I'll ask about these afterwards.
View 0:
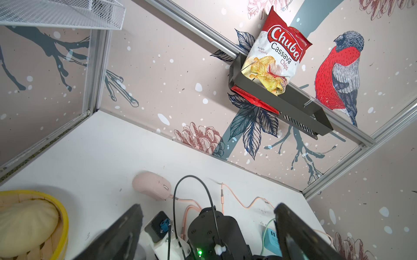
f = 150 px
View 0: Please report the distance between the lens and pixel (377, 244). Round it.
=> 0.59 m
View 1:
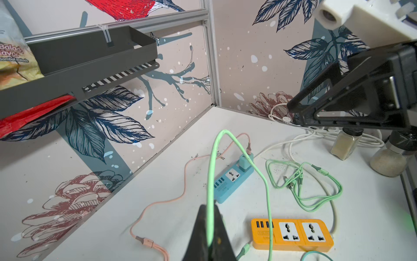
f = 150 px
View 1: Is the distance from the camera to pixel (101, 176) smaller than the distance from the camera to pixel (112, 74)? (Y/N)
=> N
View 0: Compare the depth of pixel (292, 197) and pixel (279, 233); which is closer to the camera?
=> pixel (279, 233)
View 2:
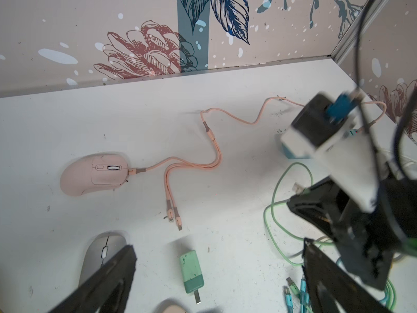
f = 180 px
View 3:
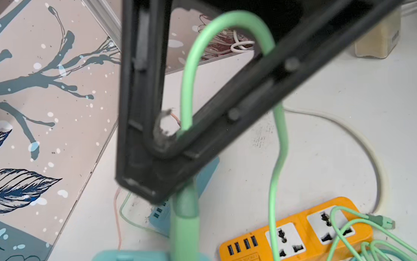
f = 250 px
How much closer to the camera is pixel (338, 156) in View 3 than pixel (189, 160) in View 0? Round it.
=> 0.21 m
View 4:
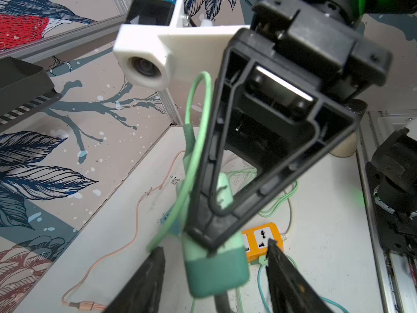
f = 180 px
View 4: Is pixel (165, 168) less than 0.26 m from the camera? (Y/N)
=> N
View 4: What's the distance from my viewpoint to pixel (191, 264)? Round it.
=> 0.07 m
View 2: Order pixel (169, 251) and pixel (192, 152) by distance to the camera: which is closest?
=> pixel (169, 251)
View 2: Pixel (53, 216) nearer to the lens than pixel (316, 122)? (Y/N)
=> N
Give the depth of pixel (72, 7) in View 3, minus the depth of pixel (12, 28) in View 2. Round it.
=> 0.30 m
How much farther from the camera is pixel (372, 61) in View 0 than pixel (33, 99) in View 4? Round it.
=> 0.20 m
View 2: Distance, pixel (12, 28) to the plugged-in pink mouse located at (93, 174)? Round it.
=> 0.32 m
